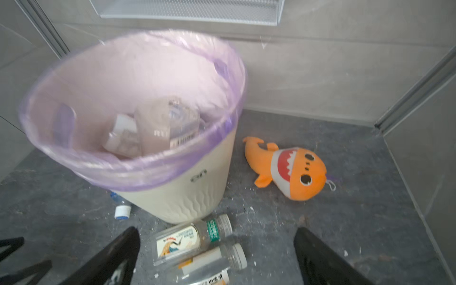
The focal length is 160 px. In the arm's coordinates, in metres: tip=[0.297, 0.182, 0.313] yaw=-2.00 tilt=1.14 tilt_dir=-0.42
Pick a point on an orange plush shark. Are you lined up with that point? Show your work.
Orange plush shark: pixel (288, 170)
Where the gripper would land if it went straight down: (220, 264)
Error right in the picture ≈ 0.157 m
Error up in the picture ≈ 0.157 m
Picture right, in the arm's axes = (cos(yaw), sin(yaw)) = (cos(-2.00), sin(-2.00)) = (-0.416, -0.909)
Picture up, in the arm's axes = (-sin(yaw), cos(yaw)) = (0.909, -0.416)
Move = error right * picture right + error up * picture up = 0.157 * (-0.416, -0.909) + 0.157 * (0.909, -0.416) = (0.077, -0.208) m
Goal = tip + move = (0.297, 0.182) + (0.077, -0.208) = (0.374, -0.026) m
Distance to move = sqrt(0.077^2 + (-0.208)^2) = 0.222 m
Lined up (within 0.02 m)? 0.222 >= 0.02, so no
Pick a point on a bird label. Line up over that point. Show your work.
Bird label: pixel (190, 239)
Where the gripper would land if it went straight down: (220, 264)
Error right in the picture ≈ -0.058 m
Error up in the picture ≈ 0.037 m
Picture right, in the arm's axes = (cos(yaw), sin(yaw)) = (cos(-2.00), sin(-2.00)) = (-0.416, -0.909)
Picture up, in the arm's axes = (-sin(yaw), cos(yaw)) = (0.909, -0.416)
Move = error right * picture right + error up * picture up = -0.058 * (-0.416, -0.909) + 0.037 * (0.909, -0.416) = (0.058, 0.037) m
Goal = tip + move = (0.297, 0.182) + (0.058, 0.037) = (0.355, 0.219) m
Distance to move = sqrt(0.058^2 + 0.037^2) = 0.069 m
Lined up before moving (within 0.02 m)? 0.069 >= 0.02, so no
